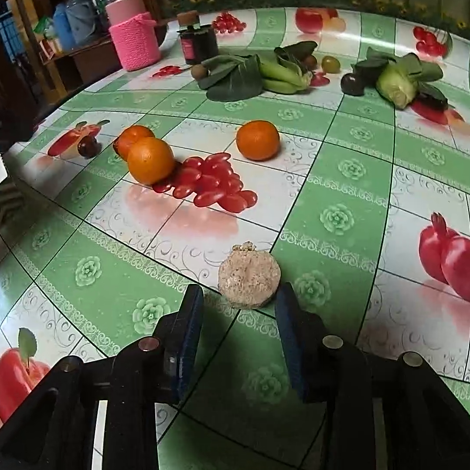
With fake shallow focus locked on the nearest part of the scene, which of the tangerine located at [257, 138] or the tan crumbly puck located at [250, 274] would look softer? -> The tangerine
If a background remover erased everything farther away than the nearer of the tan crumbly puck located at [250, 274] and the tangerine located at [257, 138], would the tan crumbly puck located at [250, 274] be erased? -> No
